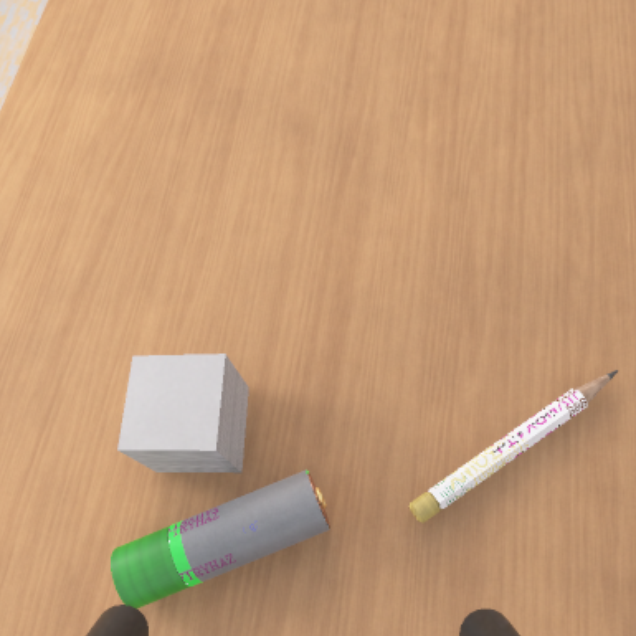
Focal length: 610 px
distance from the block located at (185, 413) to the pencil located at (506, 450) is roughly 4.2 inches
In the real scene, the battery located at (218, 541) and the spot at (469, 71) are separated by 9.1 inches, point to point.
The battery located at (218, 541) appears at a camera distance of 7.3 inches.
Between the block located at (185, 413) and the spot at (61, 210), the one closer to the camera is the block located at (185, 413).
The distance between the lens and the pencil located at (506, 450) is 7.9 inches.
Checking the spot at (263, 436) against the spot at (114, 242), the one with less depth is the spot at (263, 436).
